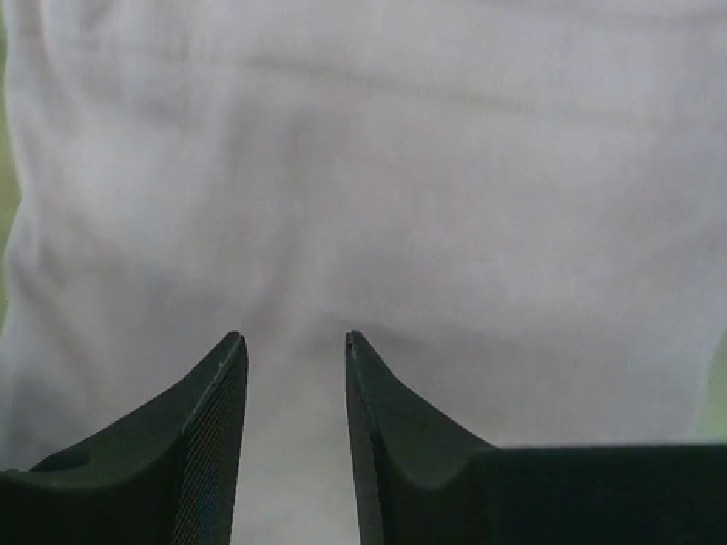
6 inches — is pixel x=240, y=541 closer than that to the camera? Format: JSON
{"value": false}
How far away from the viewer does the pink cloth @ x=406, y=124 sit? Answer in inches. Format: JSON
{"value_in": 7.7}
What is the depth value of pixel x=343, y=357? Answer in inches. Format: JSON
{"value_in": 8.3}
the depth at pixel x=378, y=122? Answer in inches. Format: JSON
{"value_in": 7.8}
